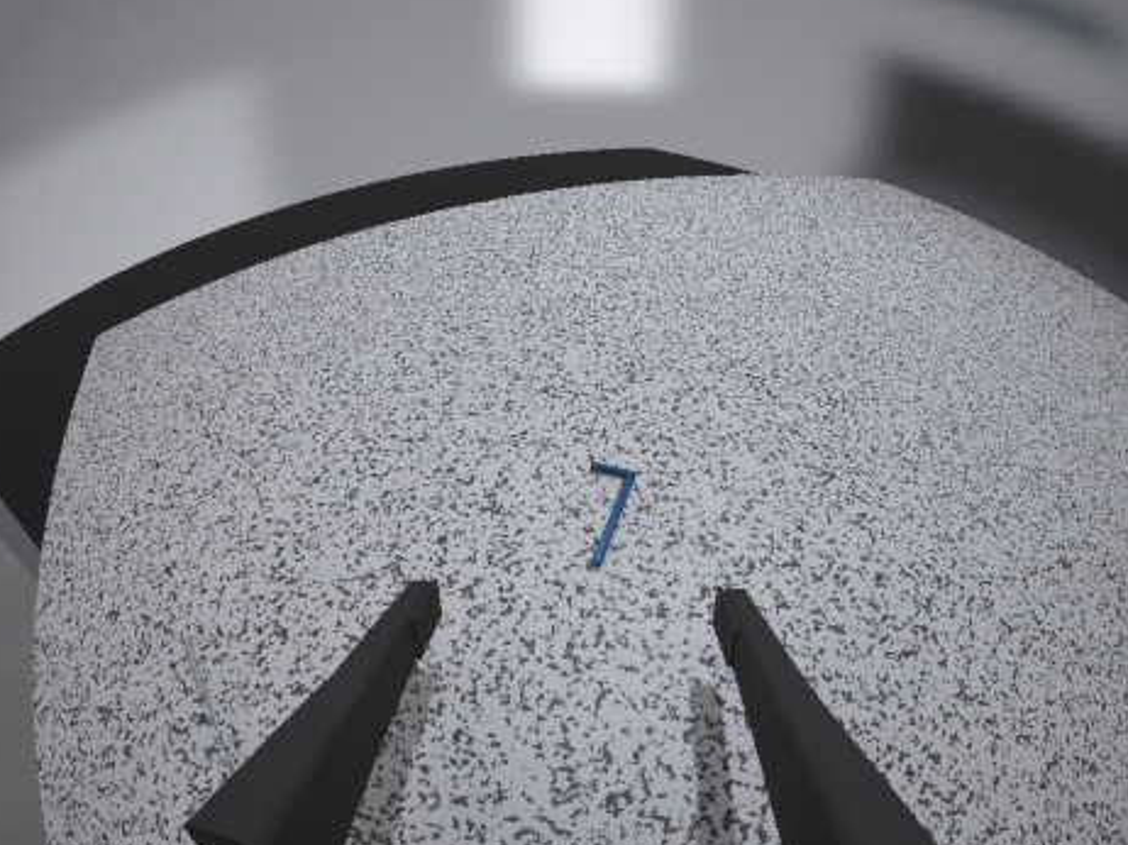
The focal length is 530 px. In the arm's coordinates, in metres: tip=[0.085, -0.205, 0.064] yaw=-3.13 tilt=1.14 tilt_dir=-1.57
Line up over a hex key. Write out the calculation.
Hex key: pixel (616, 506)
Spot straight below the gripper: (575, 648)
Offset right in the picture ≈ 0.014 m
Offset up in the picture ≈ 0.059 m
Picture right, in the arm's axes = (cos(yaw), sin(yaw)) = (cos(-3.13), sin(-3.13)) = (-1.000, -0.012)
Picture up, in the arm's axes = (-sin(yaw), cos(yaw)) = (0.012, -1.000)
Move = offset right · picture right + offset up · picture up = 0.014 · (-1.000, -0.012) + 0.059 · (0.012, -1.000) = (-0.013, -0.059) m
Target = tip + move = (0.085, -0.205) + (-0.013, -0.059) = (0.072, -0.264) m
Length of the move = √((-0.013)² + (-0.059)²) = 0.060 m
Already lined up (within 0.02 m)? 0.060 ≥ 0.02, so no
